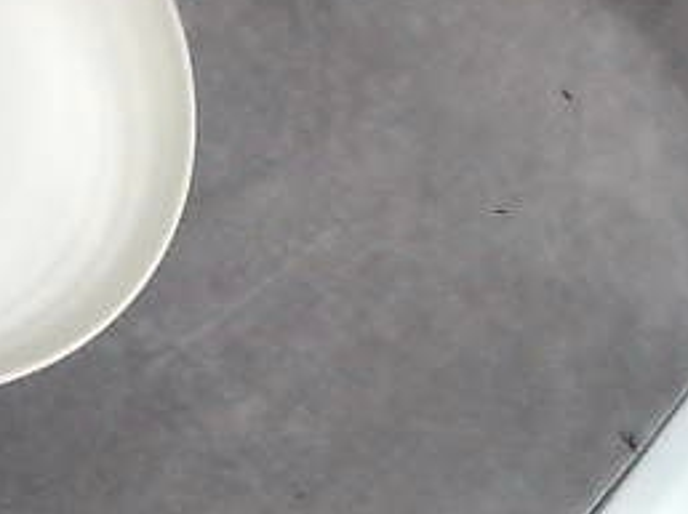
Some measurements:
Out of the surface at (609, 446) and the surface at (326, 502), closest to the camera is the surface at (326, 502).
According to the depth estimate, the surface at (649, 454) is 0.483 m from the camera.
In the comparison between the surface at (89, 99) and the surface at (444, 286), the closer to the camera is the surface at (89, 99).
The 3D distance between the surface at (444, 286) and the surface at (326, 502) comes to 0.107 m.
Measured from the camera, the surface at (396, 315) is 0.455 m away.
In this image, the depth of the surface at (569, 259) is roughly 0.511 m.
